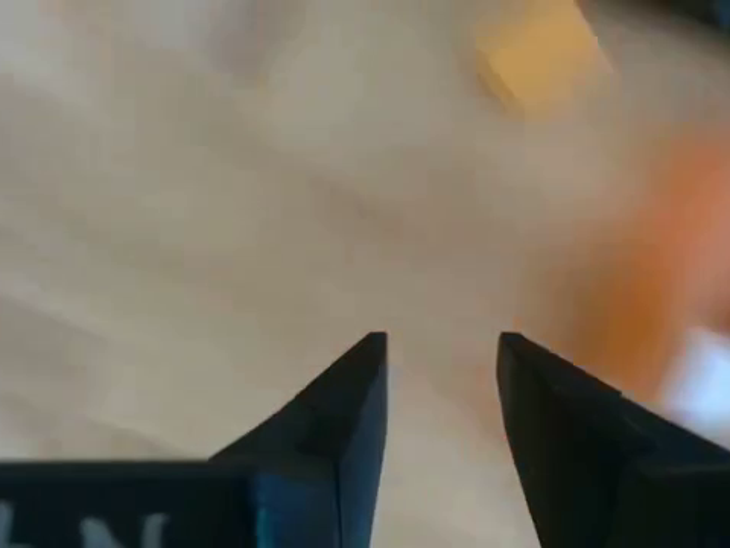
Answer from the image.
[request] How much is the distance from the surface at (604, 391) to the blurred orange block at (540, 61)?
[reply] 0.139 metres
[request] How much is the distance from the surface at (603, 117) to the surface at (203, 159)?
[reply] 0.152 metres
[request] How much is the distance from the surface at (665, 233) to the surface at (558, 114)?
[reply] 0.063 metres
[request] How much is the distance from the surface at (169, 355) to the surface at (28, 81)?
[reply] 0.119 metres
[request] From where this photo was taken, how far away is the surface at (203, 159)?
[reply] 0.196 metres
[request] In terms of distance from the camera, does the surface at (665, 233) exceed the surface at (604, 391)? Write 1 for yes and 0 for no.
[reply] 1
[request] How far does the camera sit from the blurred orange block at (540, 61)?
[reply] 0.172 metres
